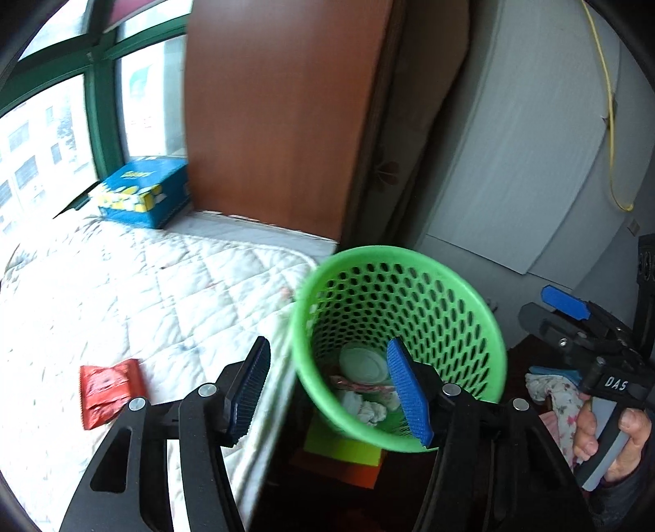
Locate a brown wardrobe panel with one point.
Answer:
[278, 123]

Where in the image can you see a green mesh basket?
[450,287]

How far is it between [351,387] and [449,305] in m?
0.205

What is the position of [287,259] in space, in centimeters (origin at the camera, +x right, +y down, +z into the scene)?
(-6.0, -2.9, 37.8)

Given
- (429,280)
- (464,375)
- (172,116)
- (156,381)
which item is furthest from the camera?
(172,116)

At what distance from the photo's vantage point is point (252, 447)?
203 mm

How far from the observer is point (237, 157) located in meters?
0.355

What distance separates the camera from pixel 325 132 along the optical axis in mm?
303

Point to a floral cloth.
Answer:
(553,393)

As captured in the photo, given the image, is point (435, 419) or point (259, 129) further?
point (259, 129)

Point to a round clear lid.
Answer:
(362, 362)

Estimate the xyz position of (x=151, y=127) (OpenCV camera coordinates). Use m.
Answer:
(-0.671, -0.579, 0.656)

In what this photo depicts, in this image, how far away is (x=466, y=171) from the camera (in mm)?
479

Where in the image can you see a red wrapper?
(109, 389)

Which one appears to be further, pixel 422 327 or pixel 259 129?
pixel 422 327

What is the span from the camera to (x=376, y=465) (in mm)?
352

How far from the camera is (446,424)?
0.062 metres

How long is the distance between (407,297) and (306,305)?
0.665ft

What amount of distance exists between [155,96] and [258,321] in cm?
92.8

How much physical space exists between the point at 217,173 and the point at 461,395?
45.0 centimetres

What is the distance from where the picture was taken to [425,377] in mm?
83

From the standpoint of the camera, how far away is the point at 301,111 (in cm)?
28.6
